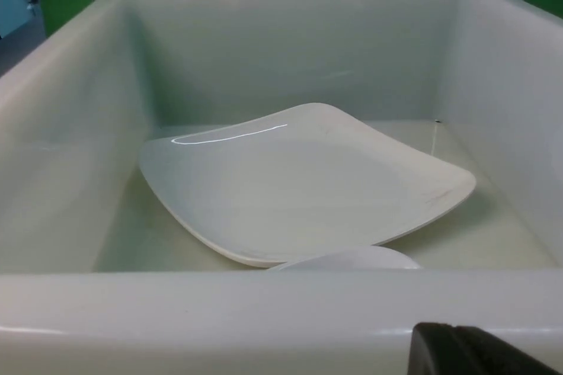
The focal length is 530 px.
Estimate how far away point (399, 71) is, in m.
0.586
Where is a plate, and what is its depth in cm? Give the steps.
Position in the image: (303, 183)
Opposite edges: (168, 210), (429, 155)
Apparent size = √((429 − 168)² + (210 − 155)²) = 267 px
True size ≈ 24.0 cm
Distance = focal length × true size / apparent size = 530 × 24.0 / 267 = 47.6 cm
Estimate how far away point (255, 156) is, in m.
0.538
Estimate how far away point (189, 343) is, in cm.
14.0
